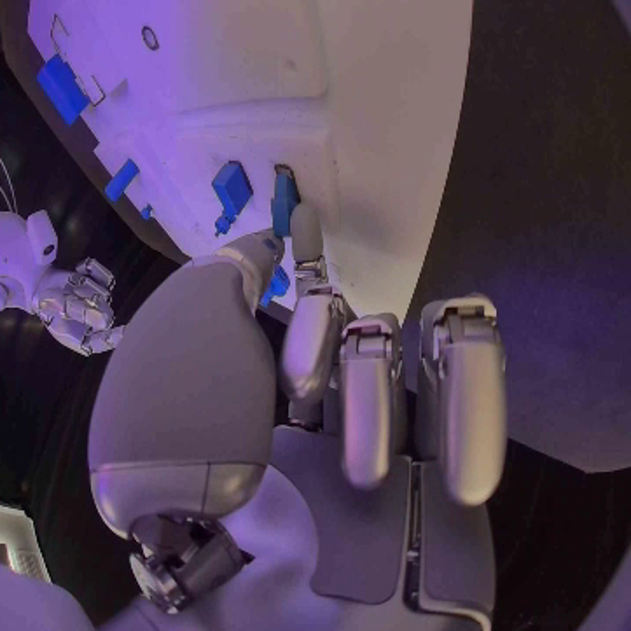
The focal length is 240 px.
The photo places pixel <329, 117> at a depth of 9 centimetres.
From the viewpoint of this photo, the small blue peg at <282, 200> is 11 centimetres away.
The vector from the small blue peg at <282, 200> to pixel <69, 296> has a length of 28 centimetres.
Pixel <135, 210> is at a depth of 35 centimetres.
Relative to the camera, pixel <284, 275> sits at a depth of 22 centimetres.
